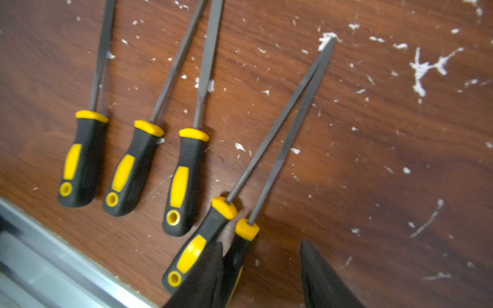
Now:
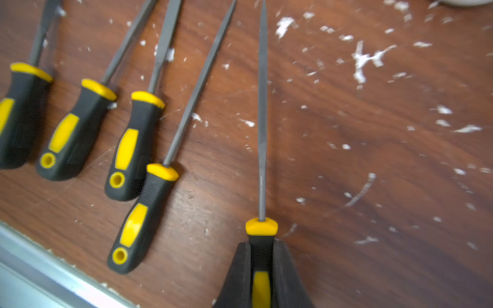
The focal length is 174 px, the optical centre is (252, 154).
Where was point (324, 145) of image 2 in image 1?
[381, 170]
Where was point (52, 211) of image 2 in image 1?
[117, 240]
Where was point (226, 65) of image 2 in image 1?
[267, 91]
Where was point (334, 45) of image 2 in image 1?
[386, 56]
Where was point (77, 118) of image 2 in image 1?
[133, 158]
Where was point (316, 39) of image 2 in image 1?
[364, 52]
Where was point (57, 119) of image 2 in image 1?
[114, 156]
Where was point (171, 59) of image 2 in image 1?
[211, 90]
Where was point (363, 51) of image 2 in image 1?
[421, 60]
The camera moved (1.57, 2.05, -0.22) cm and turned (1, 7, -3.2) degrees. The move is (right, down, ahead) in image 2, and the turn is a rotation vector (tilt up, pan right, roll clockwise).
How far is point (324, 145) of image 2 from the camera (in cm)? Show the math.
Match in image 1: (381, 170)
Lens distortion: small
Without the rotation = (381, 170) rotated by (-1, -7, 3.2) degrees = (350, 178)
Disparity in y = 178 − 145 = 33 px
Pixels from centre = 178 − 154 = 24 px
Depth = (focal length × move down − pixels from centre × move ahead) ÷ disparity = (174 × 2.05 − 24 × (-0.22)) ÷ 33 = (356.7 − (-5.28)) ÷ 33 = 361.98 ÷ 33 = 11.0 cm
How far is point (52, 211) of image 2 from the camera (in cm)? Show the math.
Match in image 1: (117, 240)
Lens distortion: small, but non-square pixels can throw off triangulation
Depth ≈ 11.7 cm
